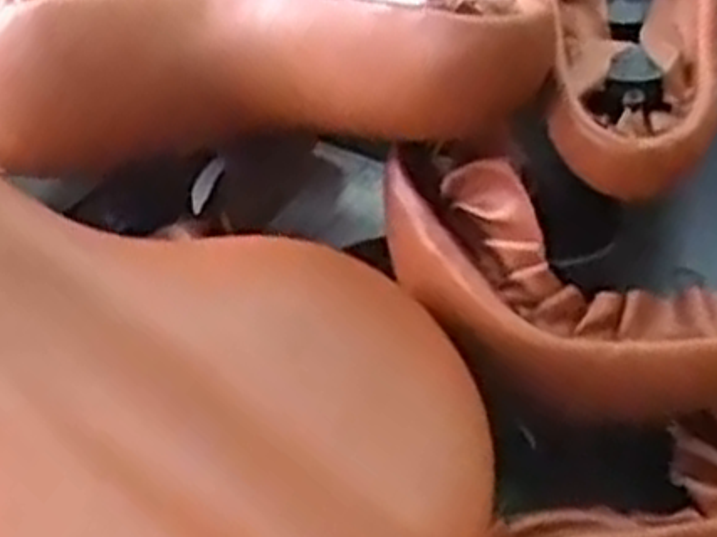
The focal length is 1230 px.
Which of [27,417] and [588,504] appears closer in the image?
[27,417]

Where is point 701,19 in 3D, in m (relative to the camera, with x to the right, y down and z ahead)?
(0.106, -0.078, 0.383)

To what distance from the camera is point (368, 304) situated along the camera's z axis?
1.233 ft

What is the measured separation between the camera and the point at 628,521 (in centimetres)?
38.9

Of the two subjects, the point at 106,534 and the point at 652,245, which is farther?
the point at 652,245

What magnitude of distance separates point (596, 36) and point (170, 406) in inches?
7.21

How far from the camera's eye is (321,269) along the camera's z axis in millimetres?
377

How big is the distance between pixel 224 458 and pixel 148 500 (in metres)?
0.02

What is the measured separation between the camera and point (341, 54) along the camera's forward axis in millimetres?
370

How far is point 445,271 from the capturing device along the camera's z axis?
38.3 cm

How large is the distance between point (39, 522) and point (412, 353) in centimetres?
12.4

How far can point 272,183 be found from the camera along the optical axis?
60.2 cm

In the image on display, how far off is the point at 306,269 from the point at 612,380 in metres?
0.10

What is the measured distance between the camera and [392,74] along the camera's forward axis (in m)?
0.36

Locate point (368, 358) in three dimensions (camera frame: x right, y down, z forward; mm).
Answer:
(3, 26, 365)

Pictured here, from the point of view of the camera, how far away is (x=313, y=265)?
37.8 centimetres

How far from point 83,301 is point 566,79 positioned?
6.11 inches

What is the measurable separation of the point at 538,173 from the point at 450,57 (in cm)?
6.6

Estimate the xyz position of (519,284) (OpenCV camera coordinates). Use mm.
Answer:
(49, 5, 380)

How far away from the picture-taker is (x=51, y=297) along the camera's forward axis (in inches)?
12.88

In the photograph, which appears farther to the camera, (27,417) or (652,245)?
(652,245)
